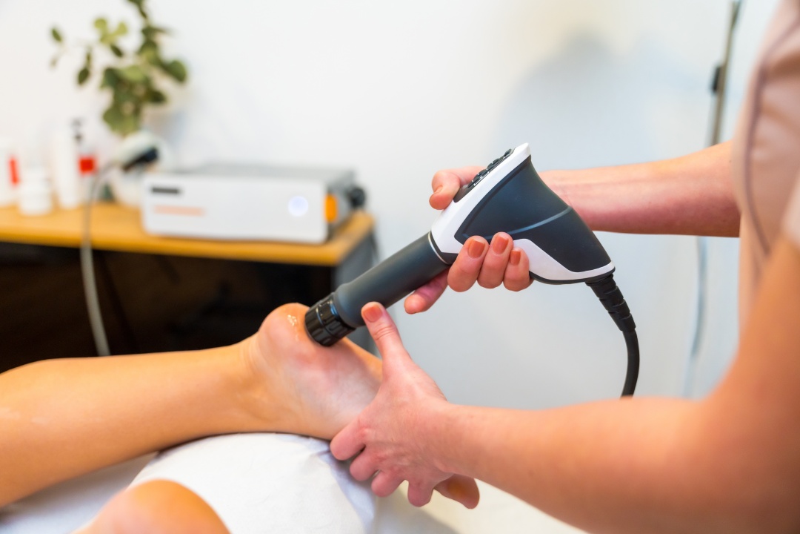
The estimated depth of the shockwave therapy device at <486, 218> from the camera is seven hundred fifty-two millimetres.
